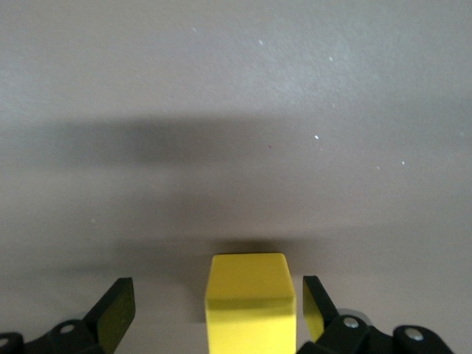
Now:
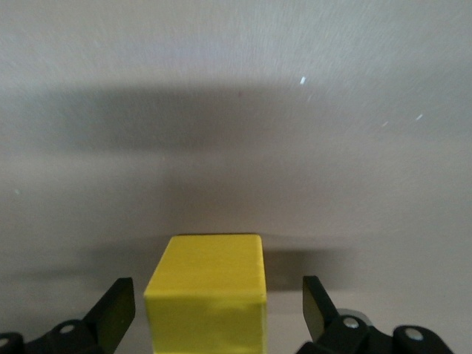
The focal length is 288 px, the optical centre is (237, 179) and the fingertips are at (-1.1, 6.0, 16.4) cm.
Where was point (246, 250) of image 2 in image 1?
[274, 265]
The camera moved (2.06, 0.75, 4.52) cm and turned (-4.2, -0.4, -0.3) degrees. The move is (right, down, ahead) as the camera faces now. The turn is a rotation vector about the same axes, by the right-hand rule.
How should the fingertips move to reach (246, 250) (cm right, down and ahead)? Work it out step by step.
In image 1: (274, 265)
Lens distortion: small
With the camera's turn undone = (274, 265) rotated by (4.2, 0.4, 0.3) degrees = (275, 243)
Shift in x = 275 - 246 = 29 px
Pixels from centre = 275 - 237 = 38 px
Depth = (focal length · move right - pixels from centre · move ahead) / shift = (288 · 2.06 - 38 · 4.52) / 29 = (593.28 - 171.76) / 29 = 421.52 / 29 = 14.5 cm
Right of the camera = (x - centre x) · depth / focal length = (246 - 237) · 14.5 / 288 = 0.5 cm
Down from the camera = (y - centre y) · depth / focal length = (250 - 179) · 14.5 / 288 = 3.6 cm
Offset = (right, down, depth) - fingertips = (0.5, 3.6, 14.5) - (-1.1, 6.0, 16.4) = (1.6, -2.4, -1.9) cm
Is that point where the fingertips would close? no
